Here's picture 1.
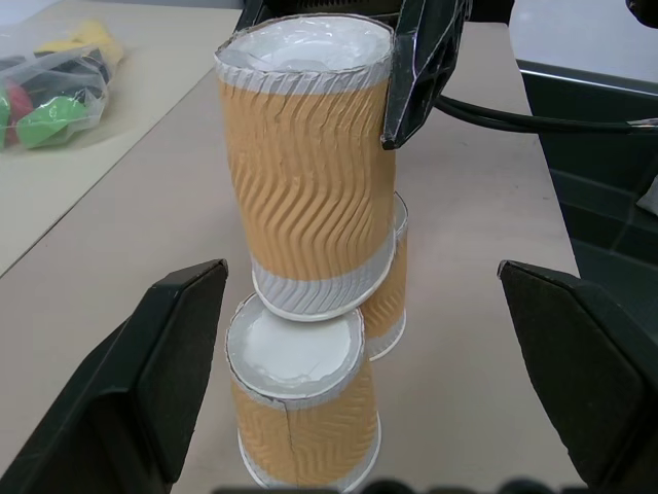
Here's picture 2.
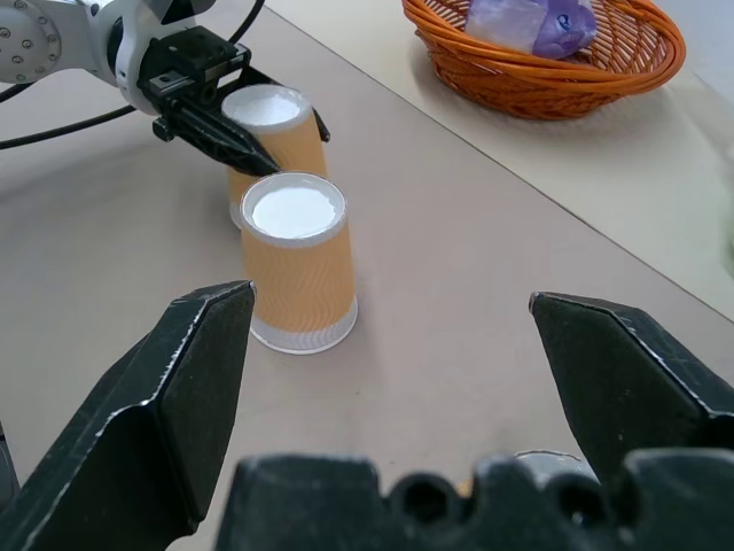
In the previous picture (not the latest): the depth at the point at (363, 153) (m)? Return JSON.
{"answer_m": 0.115}
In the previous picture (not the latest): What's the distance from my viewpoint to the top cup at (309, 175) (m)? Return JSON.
{"answer_m": 0.112}
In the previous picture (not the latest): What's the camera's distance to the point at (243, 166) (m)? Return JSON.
{"answer_m": 0.118}
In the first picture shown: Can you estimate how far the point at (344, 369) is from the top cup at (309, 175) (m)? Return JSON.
{"answer_m": 0.067}
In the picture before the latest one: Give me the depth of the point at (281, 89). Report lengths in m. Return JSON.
{"answer_m": 0.100}
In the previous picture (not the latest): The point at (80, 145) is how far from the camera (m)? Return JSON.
{"answer_m": 0.392}
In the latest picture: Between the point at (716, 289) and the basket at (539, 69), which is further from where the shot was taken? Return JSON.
{"answer": "basket at (539, 69)"}
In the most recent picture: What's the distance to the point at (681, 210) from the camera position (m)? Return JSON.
{"answer_m": 0.380}
